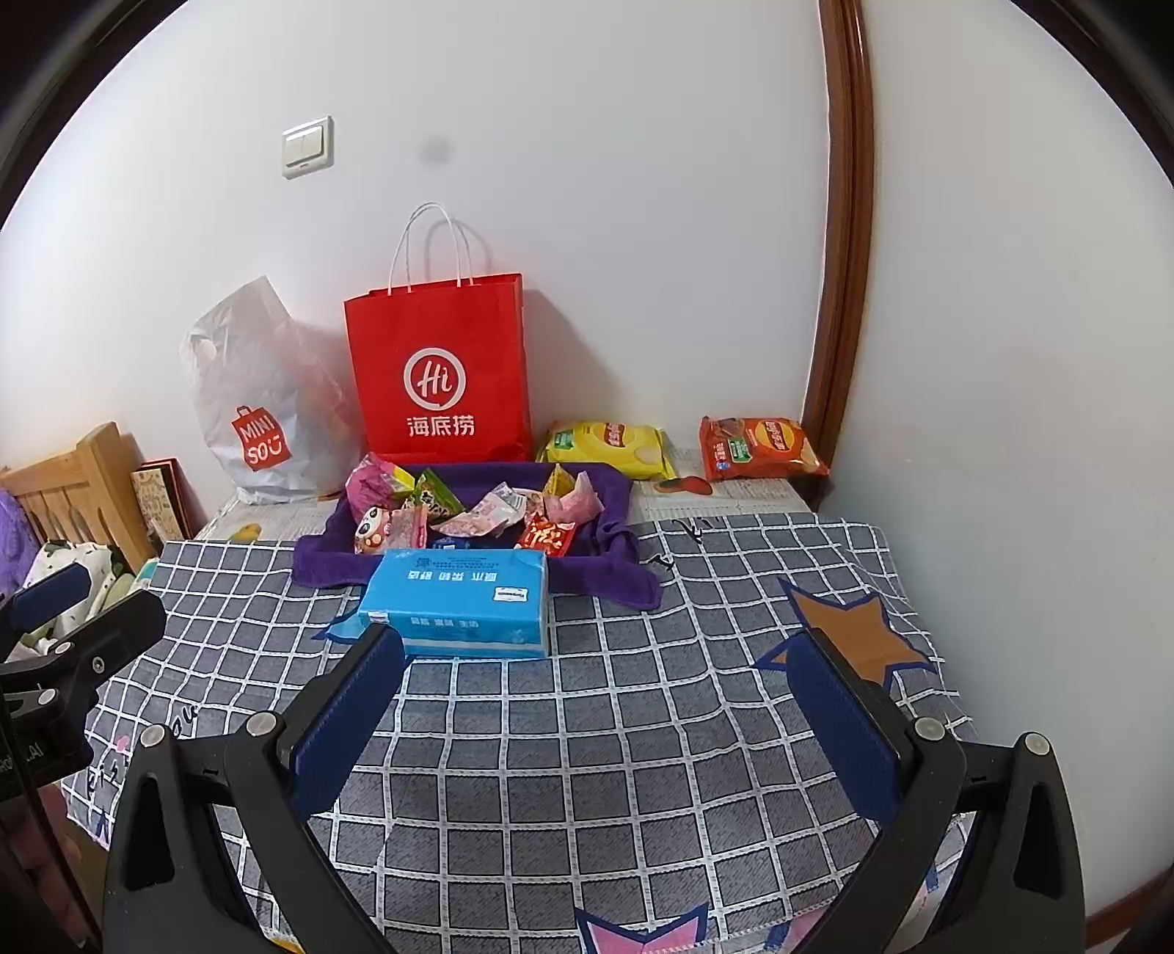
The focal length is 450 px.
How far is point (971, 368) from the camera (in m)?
0.355
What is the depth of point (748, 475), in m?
0.634
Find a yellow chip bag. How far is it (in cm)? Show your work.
Position in the image: (610, 446)
Endpoints: (543, 445), (669, 455)
Span in the image = √((669 − 543)² + (455 − 445)²) = 126 px
Real span ≈ 17.6 cm
Distance = focal length × real span ÷ span in the image = 450 × 17.6 ÷ 126 = 62.9 cm
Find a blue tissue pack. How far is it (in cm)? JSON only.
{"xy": [459, 602], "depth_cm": 33.7}
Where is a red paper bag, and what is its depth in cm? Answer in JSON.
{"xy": [441, 368], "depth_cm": 52.2}
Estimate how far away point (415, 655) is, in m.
0.356
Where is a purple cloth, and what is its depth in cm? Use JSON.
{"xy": [323, 562], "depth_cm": 40.3}
